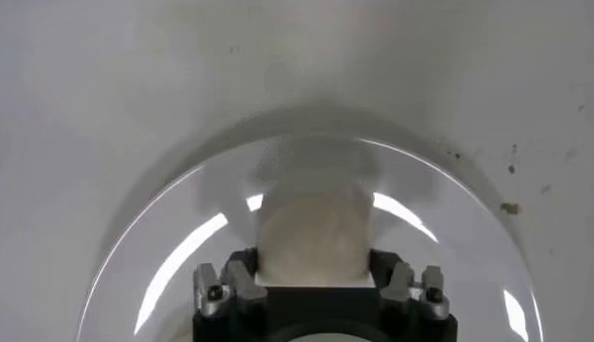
The picture puts the baozi at column 311, row 235 at a depth of 23.3 centimeters.
From where the picture was taken, the spot at column 75, row 119 is about 23.3 centimeters away.
The real-world distance between the spot at column 410, row 86 and the baozi at column 311, row 235 is approximately 13.2 centimeters.
The camera's distance to the spot at column 146, row 124 comes out to 23.6 centimeters.
Looking through the camera, the spot at column 536, row 60 is about 25.2 centimeters away.
